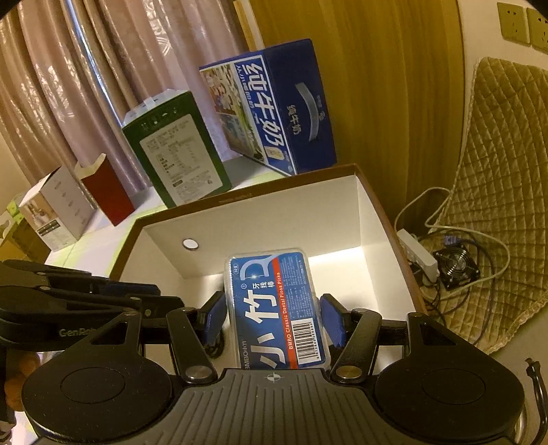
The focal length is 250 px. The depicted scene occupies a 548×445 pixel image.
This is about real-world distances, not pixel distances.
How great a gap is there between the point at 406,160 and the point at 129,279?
26.13 inches

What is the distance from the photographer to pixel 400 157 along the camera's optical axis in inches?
23.08

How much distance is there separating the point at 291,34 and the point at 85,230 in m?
0.68

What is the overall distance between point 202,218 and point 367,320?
0.21 m

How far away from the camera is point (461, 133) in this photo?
1.762ft

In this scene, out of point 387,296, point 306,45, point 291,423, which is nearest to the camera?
point 291,423

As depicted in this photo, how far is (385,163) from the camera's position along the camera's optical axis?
594 mm

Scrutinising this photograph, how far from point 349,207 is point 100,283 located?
237 millimetres

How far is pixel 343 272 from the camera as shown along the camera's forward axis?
0.28 metres

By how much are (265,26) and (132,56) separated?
102.0 cm

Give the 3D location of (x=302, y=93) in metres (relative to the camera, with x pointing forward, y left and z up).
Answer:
(0.326, -0.043, 0.206)

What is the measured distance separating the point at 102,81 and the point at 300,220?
1397 mm

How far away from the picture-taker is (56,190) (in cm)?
47.3

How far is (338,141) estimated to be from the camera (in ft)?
1.78

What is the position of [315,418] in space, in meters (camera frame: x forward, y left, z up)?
(0.042, -0.009, -0.037)

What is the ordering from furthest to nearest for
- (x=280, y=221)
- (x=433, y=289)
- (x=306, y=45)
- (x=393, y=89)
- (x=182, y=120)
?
(x=433, y=289)
(x=393, y=89)
(x=182, y=120)
(x=306, y=45)
(x=280, y=221)

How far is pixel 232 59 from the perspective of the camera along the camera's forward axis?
13.09 inches

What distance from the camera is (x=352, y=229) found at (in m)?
0.27

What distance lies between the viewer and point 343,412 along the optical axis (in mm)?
43

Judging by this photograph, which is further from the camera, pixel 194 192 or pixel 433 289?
pixel 433 289

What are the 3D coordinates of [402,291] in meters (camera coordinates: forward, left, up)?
(0.147, -0.083, -0.035)

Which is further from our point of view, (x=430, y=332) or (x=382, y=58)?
(x=382, y=58)

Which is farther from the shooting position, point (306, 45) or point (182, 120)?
point (182, 120)
